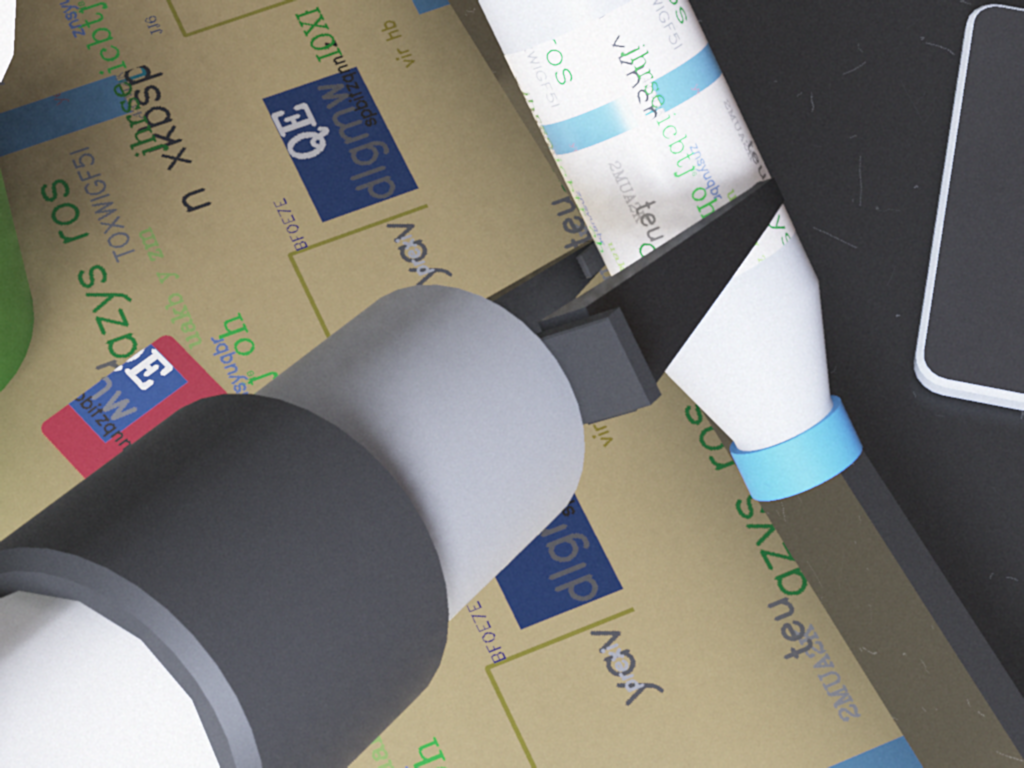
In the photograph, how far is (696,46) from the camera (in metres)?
0.63

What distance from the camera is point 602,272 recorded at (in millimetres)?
906

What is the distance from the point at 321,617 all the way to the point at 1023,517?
439 millimetres

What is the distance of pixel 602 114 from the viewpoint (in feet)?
2.05

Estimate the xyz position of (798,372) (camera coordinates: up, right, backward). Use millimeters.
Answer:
(3, 69, -646)

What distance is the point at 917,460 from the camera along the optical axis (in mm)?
871

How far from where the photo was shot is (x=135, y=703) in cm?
44.3

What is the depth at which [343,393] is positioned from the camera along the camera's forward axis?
51.6 centimetres

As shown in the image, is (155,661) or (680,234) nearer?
(155,661)

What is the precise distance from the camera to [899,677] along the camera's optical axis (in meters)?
0.81

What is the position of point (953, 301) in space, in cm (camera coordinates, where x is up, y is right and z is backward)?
(2.7, 14.6, -89.1)

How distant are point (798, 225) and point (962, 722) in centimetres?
20.8

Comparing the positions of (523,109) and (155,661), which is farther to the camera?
(523,109)

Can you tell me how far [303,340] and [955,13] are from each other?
0.871ft

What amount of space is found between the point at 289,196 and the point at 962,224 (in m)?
0.23

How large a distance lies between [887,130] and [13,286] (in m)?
0.30

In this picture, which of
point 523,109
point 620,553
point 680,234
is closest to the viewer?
point 680,234

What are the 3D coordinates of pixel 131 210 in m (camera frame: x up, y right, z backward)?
(0.059, -0.129, -0.913)

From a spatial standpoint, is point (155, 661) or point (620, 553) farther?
point (620, 553)

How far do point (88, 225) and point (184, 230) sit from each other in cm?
3.3

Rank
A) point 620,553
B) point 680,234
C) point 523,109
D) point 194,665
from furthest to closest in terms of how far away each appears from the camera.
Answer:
point 523,109, point 620,553, point 680,234, point 194,665

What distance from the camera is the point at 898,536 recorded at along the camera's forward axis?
2.548 ft

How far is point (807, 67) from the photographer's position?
0.95m
